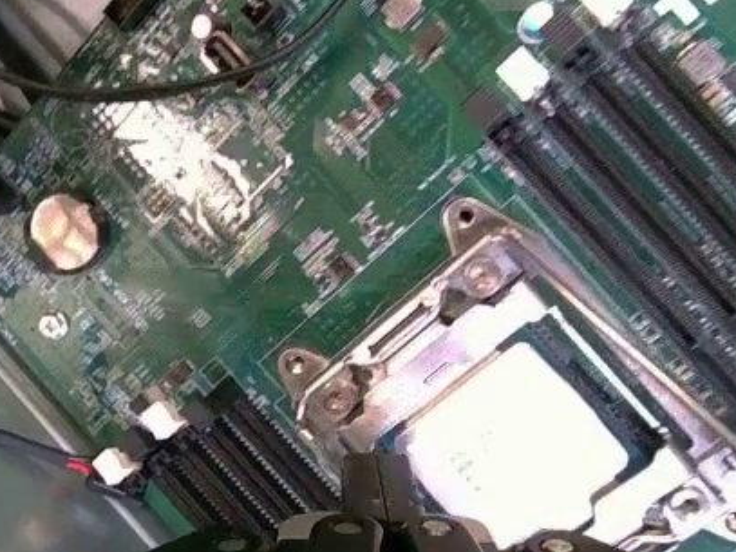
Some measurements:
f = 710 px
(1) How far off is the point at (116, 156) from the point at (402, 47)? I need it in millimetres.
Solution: 77
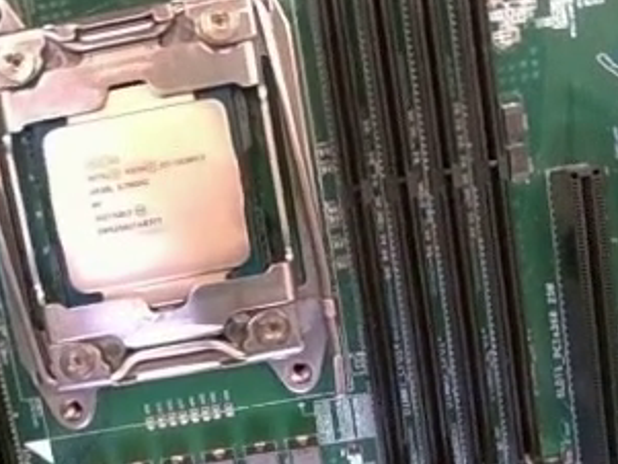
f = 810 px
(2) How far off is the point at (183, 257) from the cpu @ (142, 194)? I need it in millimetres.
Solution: 17
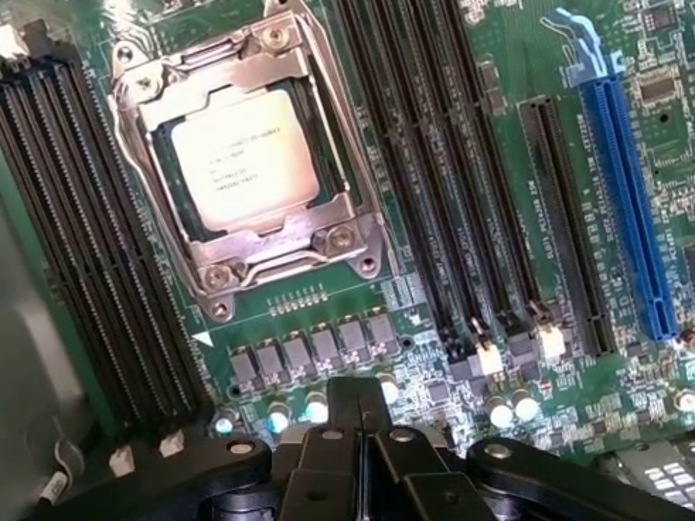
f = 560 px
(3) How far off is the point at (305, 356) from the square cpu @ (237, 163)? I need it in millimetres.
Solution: 71
